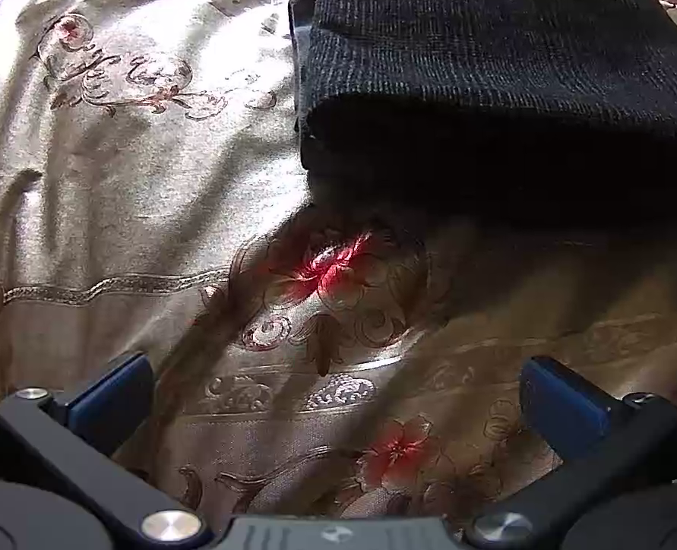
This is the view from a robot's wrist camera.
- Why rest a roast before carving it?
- Resting lets the juices settle so the meat stays moist when cut.
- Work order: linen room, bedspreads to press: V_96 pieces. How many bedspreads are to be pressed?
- The work order lists V_96 pieces to be pressed.
- Identify whichever of the floral bedspread at pixel (x=104, y=124) and the spot at pixel (x=368, y=263) lies farther from the camera.
- The floral bedspread at pixel (x=104, y=124).
- camera to the black pants at pixel (x=507, y=71) distance pls
- 24.3 centimetres.
- need distance the floral bedspread at pixel (x=104, y=124) to the black pants at pixel (x=507, y=71)
- 20.4 centimetres.
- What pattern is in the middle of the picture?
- a red flower
- How far away does the spot at pixel (x=223, y=415) sit from the point where this was shot?
- 19.9 centimetres.
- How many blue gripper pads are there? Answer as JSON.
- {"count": 2}
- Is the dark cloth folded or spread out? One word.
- Folded
